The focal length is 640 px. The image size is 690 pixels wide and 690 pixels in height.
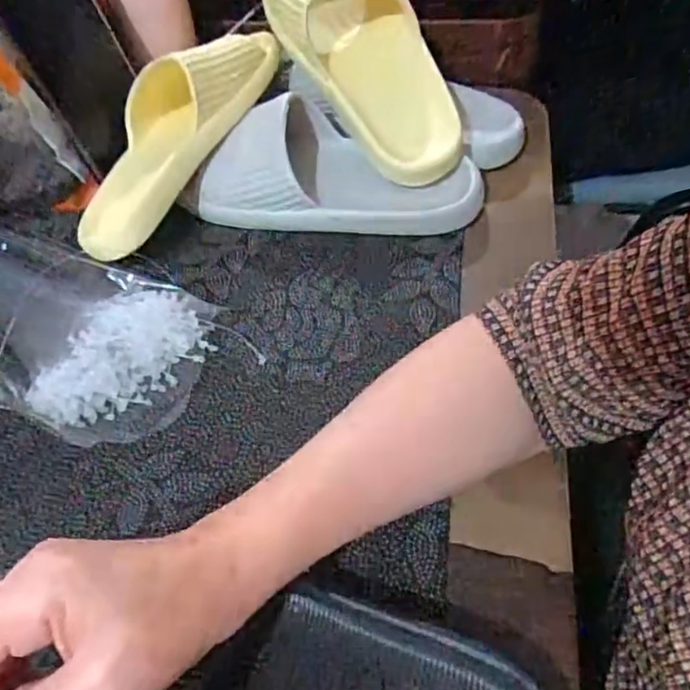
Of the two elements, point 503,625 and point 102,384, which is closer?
point 503,625

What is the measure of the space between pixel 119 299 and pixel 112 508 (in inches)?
5.57

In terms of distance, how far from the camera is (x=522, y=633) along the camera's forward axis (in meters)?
0.325

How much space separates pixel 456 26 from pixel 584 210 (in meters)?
0.329

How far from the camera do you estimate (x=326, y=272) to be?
0.480 meters

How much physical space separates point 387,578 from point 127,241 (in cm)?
30.8

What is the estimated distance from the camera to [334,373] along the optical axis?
0.428 m

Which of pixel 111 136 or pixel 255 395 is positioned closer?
pixel 255 395

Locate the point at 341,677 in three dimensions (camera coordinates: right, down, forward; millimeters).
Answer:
(-2, 155, 302)

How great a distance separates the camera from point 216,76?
495 millimetres

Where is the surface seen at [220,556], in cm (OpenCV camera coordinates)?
(-5.1, 8.7, 26.5)

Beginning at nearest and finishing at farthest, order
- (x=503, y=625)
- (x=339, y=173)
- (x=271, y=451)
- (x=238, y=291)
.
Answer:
1. (x=503, y=625)
2. (x=271, y=451)
3. (x=238, y=291)
4. (x=339, y=173)

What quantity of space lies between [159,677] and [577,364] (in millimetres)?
228

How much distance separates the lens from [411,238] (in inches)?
19.41

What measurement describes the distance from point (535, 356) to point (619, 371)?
0.140 feet

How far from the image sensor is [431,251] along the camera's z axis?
0.487m

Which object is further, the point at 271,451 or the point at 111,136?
the point at 111,136

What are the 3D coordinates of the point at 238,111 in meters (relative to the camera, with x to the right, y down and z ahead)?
(-0.087, -0.190, 0.514)

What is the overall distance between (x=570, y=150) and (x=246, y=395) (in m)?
0.550

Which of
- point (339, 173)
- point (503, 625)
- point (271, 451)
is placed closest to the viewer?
point (503, 625)

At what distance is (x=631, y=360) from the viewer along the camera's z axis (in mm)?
295

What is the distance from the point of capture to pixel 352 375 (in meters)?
0.425

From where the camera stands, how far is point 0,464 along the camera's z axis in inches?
15.80
